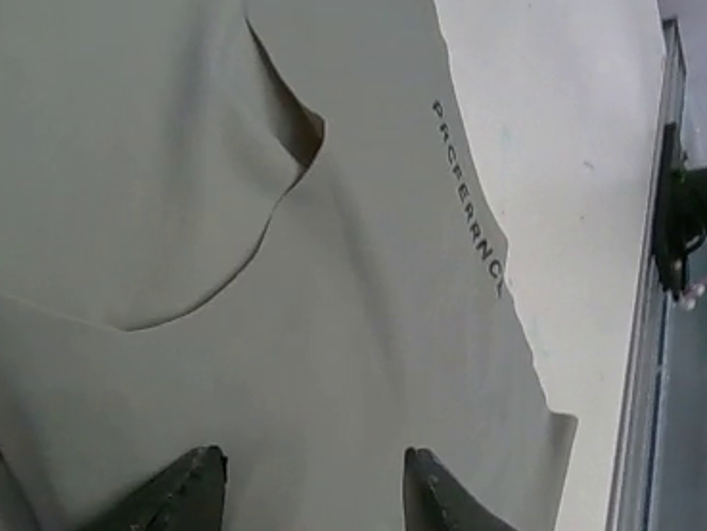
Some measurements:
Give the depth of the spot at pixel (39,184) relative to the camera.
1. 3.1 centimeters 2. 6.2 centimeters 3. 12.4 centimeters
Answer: 3. 12.4 centimeters
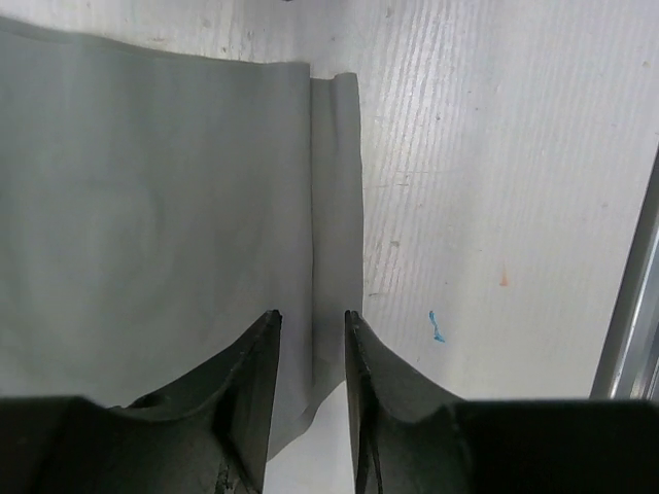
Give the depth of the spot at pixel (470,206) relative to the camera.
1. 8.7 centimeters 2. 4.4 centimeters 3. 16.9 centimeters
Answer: 3. 16.9 centimeters
